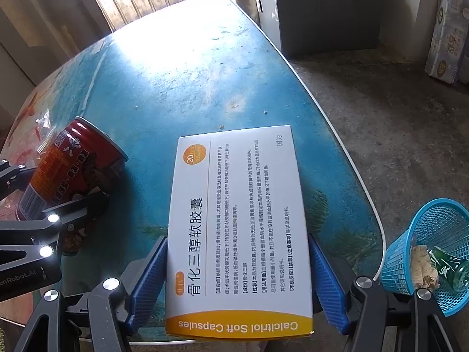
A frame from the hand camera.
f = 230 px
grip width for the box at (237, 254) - 7 centimetres
